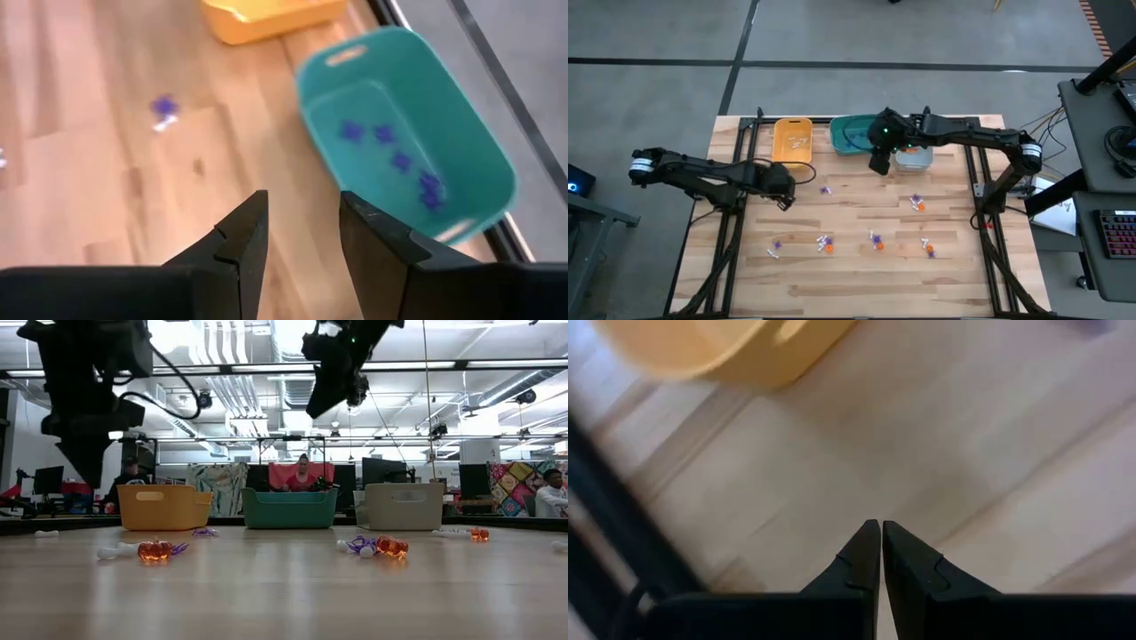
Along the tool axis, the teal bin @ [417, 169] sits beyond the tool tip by 20.7 centimetres.
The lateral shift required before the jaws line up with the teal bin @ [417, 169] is 14.5 centimetres right.
